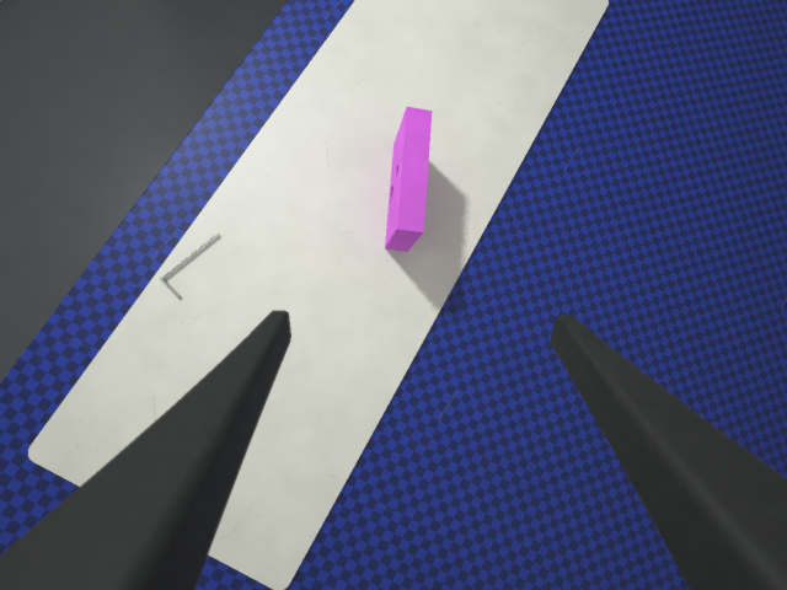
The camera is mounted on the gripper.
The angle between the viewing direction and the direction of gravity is 13°.
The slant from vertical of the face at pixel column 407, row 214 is 90°.
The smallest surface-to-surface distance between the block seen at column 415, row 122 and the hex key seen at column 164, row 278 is 5.8 inches.
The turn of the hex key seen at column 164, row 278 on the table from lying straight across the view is 44°.
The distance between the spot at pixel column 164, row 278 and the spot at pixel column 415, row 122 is 9.9 inches.
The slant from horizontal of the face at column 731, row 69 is 0°.
